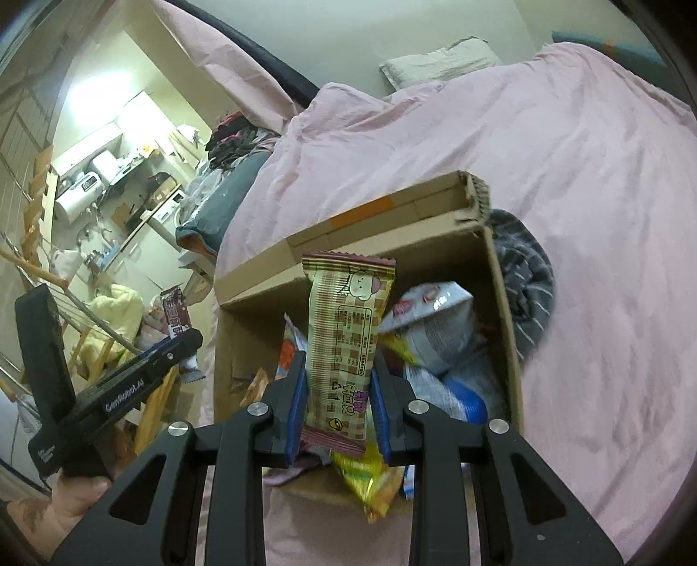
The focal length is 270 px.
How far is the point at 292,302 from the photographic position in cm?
27.6

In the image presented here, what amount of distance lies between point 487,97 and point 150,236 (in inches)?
109.70

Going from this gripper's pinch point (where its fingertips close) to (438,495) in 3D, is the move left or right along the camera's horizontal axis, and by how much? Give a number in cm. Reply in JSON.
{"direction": "right", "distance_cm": 2.2}

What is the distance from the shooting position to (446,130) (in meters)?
0.554

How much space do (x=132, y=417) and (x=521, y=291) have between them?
1873 mm

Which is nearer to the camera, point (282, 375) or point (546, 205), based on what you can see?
point (282, 375)

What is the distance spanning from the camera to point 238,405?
272 millimetres

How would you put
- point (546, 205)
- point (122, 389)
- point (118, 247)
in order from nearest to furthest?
point (122, 389) → point (546, 205) → point (118, 247)

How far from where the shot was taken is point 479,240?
16.3 centimetres

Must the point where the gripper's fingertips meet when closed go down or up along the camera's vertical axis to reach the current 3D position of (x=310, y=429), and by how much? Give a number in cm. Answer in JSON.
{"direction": "down", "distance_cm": 2.8}

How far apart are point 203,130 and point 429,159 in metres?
3.108

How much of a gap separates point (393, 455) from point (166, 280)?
2752mm

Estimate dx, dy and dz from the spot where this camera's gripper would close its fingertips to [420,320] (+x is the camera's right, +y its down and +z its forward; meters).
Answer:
(0.055, -0.016, 0.048)

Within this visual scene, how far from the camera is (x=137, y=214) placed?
2.193 meters

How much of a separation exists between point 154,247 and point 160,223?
0.259 m

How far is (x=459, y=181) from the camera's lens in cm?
29.2

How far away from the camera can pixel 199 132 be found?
2441mm

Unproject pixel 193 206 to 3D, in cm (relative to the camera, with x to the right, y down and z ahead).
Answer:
(-49.8, -29.0, 80.1)

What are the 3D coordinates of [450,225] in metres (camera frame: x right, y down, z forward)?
(0.083, -0.047, 0.181)

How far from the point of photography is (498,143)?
1.321 ft

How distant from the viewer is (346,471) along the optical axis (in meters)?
0.154

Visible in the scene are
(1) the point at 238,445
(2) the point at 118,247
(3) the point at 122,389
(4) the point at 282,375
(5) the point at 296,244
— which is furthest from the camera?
(2) the point at 118,247

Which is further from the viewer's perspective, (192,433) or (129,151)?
(129,151)

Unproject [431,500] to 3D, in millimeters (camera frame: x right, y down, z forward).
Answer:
(21, 47, 43)

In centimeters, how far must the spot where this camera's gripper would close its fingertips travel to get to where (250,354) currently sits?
21.2

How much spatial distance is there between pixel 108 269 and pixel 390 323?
8.358 feet

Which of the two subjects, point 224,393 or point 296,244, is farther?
point 296,244
